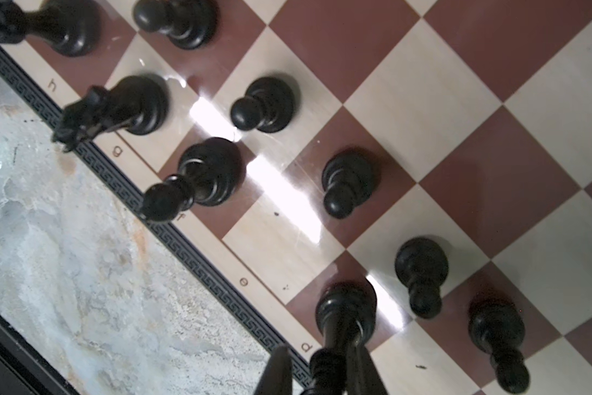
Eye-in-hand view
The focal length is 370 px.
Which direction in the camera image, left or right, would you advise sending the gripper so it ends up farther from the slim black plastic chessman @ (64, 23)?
right
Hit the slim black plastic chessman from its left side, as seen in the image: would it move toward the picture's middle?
yes
